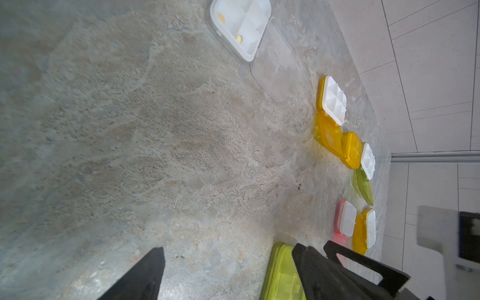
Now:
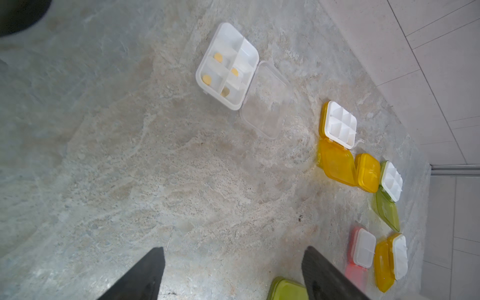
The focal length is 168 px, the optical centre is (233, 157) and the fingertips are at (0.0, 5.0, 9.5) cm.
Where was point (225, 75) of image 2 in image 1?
[241, 19]
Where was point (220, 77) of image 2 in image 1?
[233, 21]
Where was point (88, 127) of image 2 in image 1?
[79, 40]
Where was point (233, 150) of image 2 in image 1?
[243, 106]
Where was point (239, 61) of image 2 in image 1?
[254, 9]
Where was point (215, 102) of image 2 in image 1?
[228, 48]
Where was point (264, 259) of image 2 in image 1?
[269, 224]
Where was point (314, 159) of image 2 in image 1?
[311, 131]
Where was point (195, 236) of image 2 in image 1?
[205, 195]
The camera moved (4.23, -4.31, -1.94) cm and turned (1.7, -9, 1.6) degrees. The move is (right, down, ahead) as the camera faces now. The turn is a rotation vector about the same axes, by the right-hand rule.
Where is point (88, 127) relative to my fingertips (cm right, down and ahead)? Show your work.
In image 1: (79, 40)
Lens distortion: small
With the camera's turn undone = (79, 40) rotated by (-1.7, 9, -1.6) degrees = (121, 64)
Disparity in y = 64 - 127 = -63 px
Pixels from centre = 64 - 157 = -93 px
Depth = (focal length * move down - pixels from centre * move ahead) / disparity = (168 * (-4.31) - (-93) * (-1.94)) / (-63) = (-724.08 - 180.42) / (-63) = -904.5 / (-63) = 14.4 cm
Right of the camera ≈ -12.4 cm
Down from the camera ≈ -2.4 cm
Offset = (right, down, depth) - fingertips = (-12.4, -2.4, 14.4) - (0.0, 5.0, 9.5) = (-12.4, -7.4, 4.9) cm
Between the fingers? no
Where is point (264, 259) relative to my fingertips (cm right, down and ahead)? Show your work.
In image 1: (269, 224)
Lens distortion: small
With the camera's turn undone = (269, 224) rotated by (-1.7, 9, -1.6) degrees = (301, 232)
Disparity in x = 301 - 264 = 37 px
Pixels from centre = 301 - 233 = 68 px
Depth = (focal length * move right - pixels from centre * move ahead) / disparity = (168 * 4.23 - 68 * (-1.94)) / 37 = (710.64 - (-131.92)) / 37 = 842.56 / 37 = 22.8 cm
Right of the camera ≈ 4.4 cm
Down from the camera ≈ 13.0 cm
Offset = (right, down, depth) - fingertips = (4.4, 13.0, 22.8) - (0.0, 5.0, 9.5) = (4.4, 8.0, 13.3) cm
Between the fingers? no
